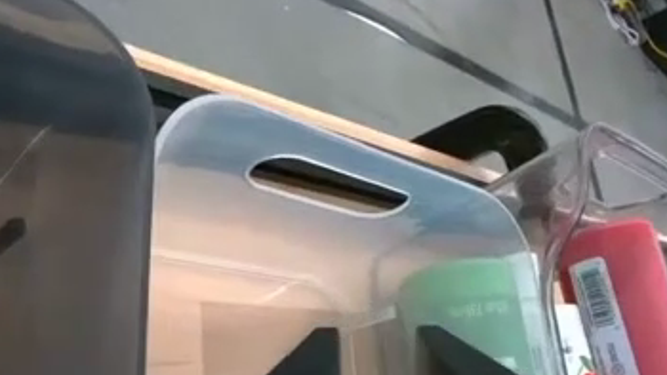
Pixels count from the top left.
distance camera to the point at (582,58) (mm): 3075
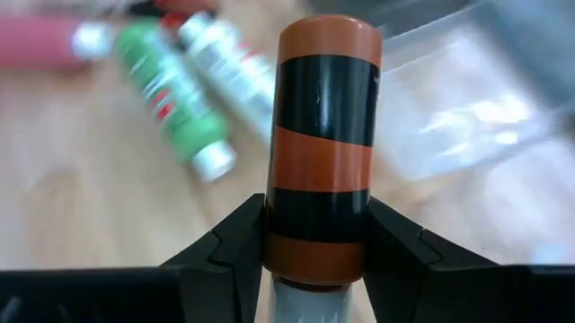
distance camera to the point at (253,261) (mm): 80
